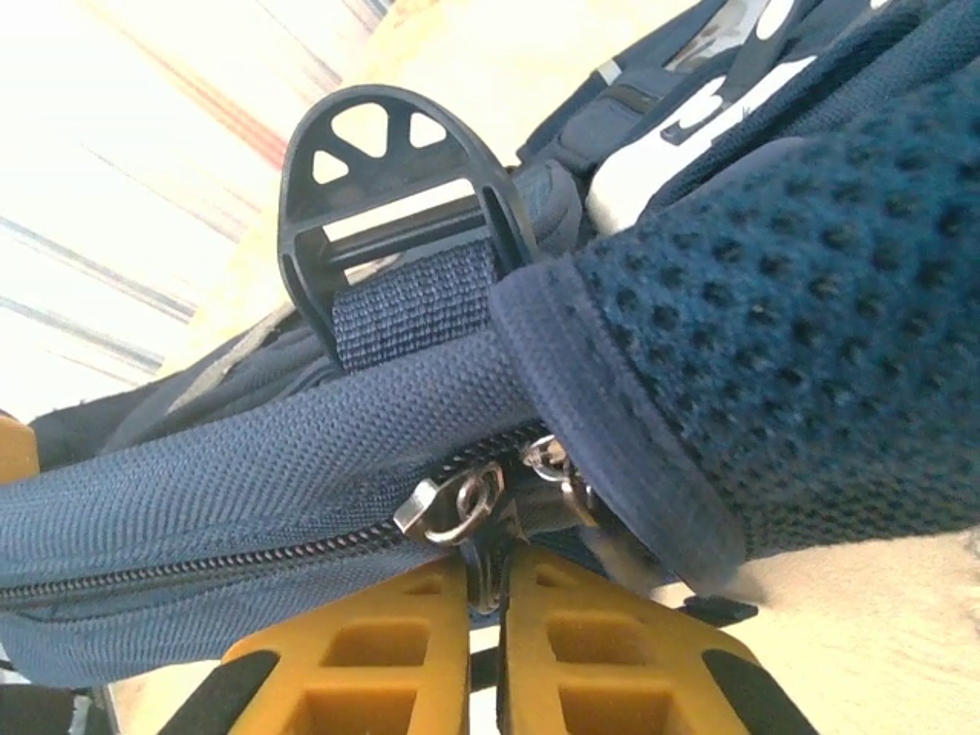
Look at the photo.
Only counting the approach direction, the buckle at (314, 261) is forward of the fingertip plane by 2.9 cm.
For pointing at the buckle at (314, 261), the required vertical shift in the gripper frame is up.
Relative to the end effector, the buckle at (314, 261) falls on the left.
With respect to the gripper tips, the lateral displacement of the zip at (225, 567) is 4.0 cm to the left.
